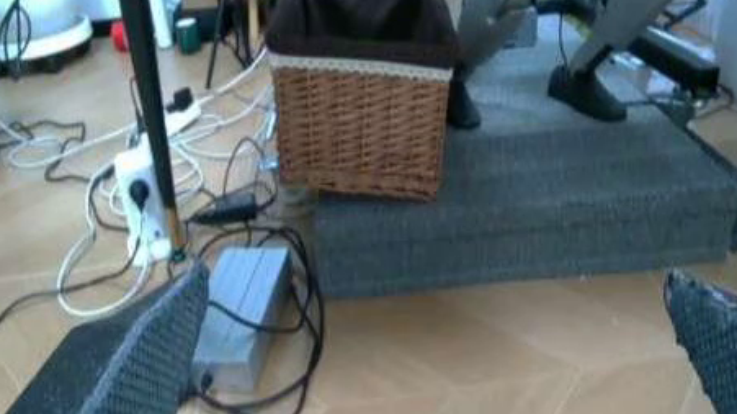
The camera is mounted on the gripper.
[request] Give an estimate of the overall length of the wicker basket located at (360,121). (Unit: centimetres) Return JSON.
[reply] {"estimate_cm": 28.9}
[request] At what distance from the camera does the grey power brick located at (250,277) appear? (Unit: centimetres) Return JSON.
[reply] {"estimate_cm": 96.0}
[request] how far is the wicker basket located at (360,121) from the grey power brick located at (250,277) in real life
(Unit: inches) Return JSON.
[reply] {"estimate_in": 11.4}
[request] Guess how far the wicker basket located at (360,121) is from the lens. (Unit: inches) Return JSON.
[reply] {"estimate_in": 35.7}
